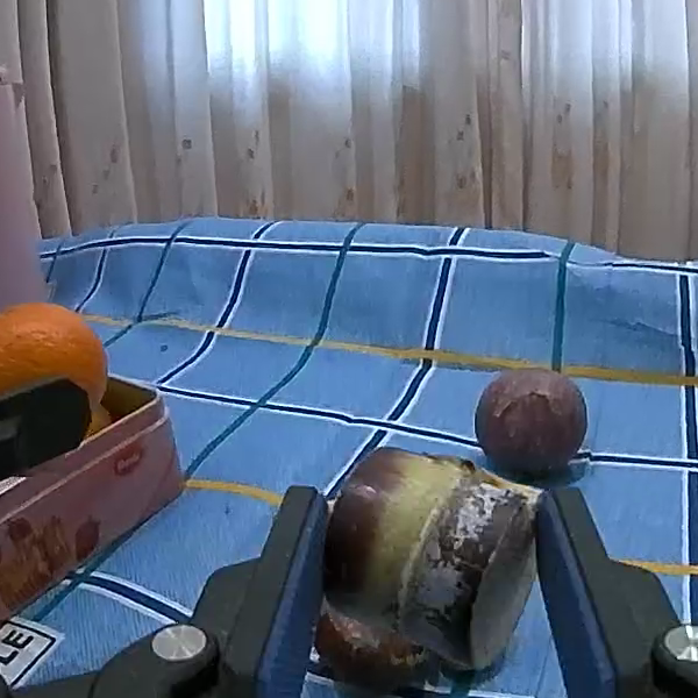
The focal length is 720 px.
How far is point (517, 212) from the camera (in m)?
1.673
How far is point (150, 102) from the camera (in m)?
1.124
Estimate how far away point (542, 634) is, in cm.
22.2
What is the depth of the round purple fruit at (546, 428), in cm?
31.7
